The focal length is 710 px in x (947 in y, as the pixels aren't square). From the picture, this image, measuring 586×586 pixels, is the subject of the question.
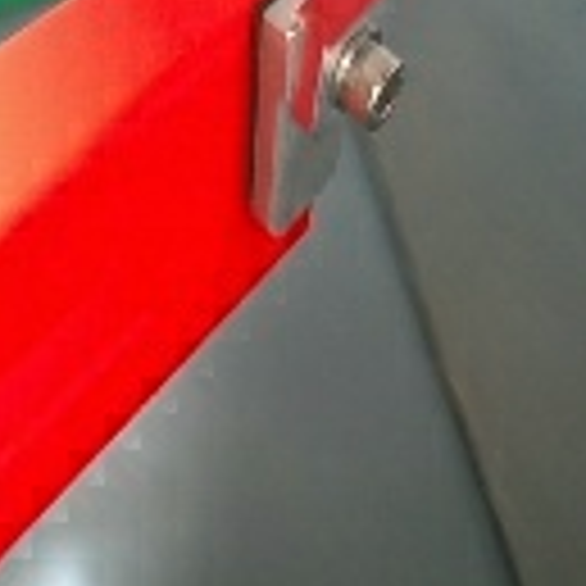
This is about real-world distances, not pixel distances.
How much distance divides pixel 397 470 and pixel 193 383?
0.316 ft

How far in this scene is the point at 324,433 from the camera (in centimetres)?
32.8

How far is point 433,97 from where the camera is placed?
1.201ft

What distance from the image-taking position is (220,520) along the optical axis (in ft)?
1.00

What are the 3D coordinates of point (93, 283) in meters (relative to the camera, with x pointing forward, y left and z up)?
(0.120, 0.035, 0.001)

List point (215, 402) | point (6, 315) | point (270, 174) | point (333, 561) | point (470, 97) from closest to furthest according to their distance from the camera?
point (6, 315) < point (270, 174) < point (333, 561) < point (215, 402) < point (470, 97)

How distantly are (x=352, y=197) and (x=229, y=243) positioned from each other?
0.24 metres

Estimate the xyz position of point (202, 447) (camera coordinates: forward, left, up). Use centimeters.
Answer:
(31.6, 4.1, -5.2)

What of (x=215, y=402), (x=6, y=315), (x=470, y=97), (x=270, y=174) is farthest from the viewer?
(x=470, y=97)

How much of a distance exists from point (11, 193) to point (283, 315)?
0.25 metres

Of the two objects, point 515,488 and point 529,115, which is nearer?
point 515,488

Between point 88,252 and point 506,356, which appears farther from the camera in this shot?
point 506,356

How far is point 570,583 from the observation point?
293 millimetres

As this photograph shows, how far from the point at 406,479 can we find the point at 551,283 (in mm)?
88

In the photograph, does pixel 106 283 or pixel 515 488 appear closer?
pixel 106 283

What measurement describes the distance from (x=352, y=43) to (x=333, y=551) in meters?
0.21

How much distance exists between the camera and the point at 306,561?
0.997 ft

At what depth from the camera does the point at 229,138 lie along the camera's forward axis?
0.438ft

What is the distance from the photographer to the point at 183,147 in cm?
12.3

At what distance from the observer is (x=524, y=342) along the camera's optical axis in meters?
0.32

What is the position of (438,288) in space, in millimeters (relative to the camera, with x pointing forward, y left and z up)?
(349, -68, 2)

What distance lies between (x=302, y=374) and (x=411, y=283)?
6.9 cm

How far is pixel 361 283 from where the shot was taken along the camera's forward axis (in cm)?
36.2
